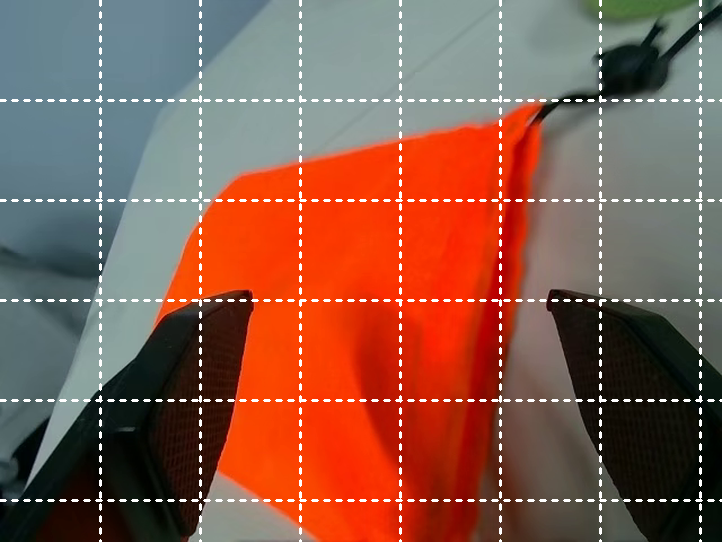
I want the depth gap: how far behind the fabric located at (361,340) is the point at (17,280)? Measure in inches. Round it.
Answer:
25
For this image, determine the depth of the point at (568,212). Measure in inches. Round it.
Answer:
5
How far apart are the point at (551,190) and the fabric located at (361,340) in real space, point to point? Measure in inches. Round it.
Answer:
3
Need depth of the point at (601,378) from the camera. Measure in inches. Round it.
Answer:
3
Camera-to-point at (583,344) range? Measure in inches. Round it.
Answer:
3
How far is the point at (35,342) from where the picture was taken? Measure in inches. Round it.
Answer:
32
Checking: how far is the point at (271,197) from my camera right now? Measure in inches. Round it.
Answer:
10
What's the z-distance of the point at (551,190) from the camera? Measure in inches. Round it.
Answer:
6
